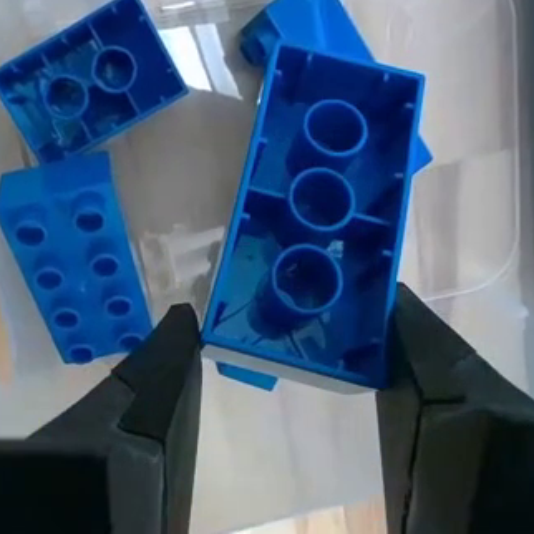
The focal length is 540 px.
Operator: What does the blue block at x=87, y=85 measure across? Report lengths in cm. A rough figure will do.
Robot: 3 centimeters
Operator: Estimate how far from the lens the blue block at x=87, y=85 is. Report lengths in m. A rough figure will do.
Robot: 0.15 meters
